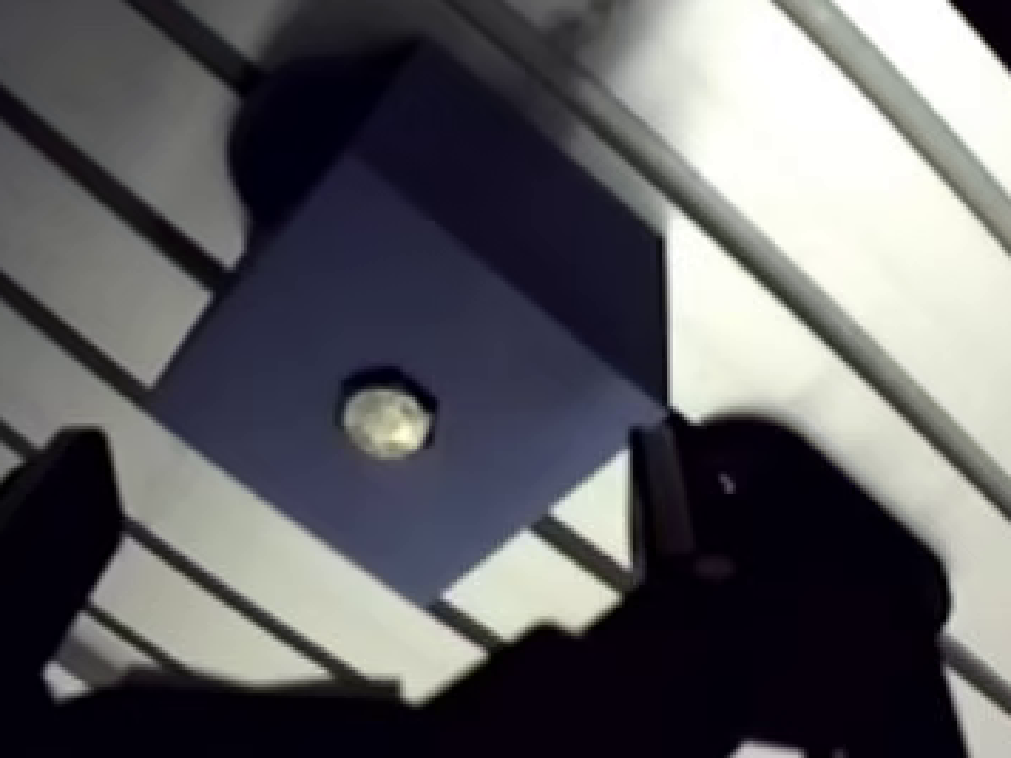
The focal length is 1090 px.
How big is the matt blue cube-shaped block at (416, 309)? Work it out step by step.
True span ≈ 9.6 cm
Edges: (269, 498), (547, 142)
Span in pixels = √((547 - 269)² + (498 - 142)²) = 452 px
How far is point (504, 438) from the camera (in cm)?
20.3
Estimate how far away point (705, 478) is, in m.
0.155
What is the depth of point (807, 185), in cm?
24.7
